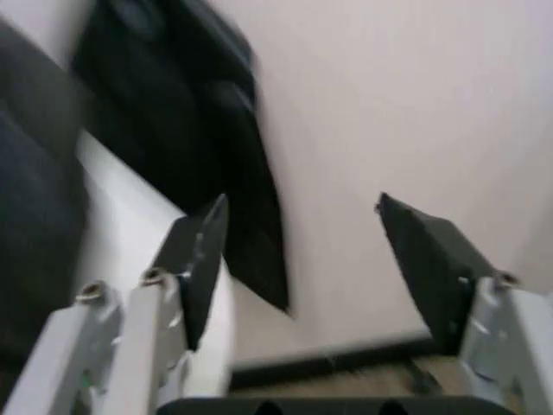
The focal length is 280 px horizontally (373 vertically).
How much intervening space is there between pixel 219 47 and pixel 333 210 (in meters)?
0.215

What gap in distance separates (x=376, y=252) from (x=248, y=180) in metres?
0.216

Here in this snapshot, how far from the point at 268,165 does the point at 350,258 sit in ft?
0.612

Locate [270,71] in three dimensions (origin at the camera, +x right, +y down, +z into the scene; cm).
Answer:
(-0.4, -12.3, 33.7)

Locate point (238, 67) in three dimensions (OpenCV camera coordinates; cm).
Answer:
(-3.5, -10.6, 28.3)

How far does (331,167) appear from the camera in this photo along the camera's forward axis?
373 mm

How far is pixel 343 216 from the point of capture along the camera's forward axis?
39.6 centimetres

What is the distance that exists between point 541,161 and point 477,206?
3.24 inches

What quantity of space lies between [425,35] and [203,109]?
10.24 inches

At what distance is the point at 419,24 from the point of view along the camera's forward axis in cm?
31.4

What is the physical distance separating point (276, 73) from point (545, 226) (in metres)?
0.408

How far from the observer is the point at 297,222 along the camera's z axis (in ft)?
1.324

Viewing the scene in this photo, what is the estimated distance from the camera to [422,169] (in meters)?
0.370

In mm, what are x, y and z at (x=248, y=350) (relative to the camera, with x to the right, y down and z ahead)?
(-45, 191, 500)

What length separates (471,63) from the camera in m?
0.325

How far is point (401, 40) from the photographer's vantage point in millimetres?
320

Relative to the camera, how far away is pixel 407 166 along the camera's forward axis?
36.9 cm

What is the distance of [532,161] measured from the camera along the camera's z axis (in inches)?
14.21
